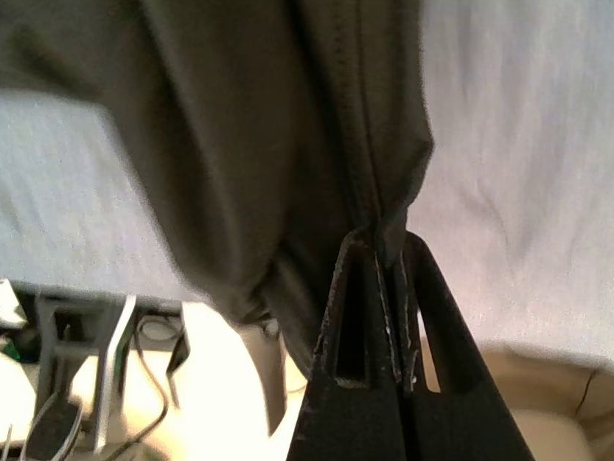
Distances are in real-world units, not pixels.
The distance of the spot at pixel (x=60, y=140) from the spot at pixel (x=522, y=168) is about 7 inches.
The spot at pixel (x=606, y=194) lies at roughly 7 inches from the camera.
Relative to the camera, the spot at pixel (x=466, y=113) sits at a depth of 6 inches.
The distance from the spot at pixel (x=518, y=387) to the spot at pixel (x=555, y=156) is 38 inches.
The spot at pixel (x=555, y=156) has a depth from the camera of 6 inches.
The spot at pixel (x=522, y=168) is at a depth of 7 inches.
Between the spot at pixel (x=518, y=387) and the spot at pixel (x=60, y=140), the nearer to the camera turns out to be the spot at pixel (x=60, y=140).
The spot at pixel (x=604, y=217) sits 7 inches from the camera.
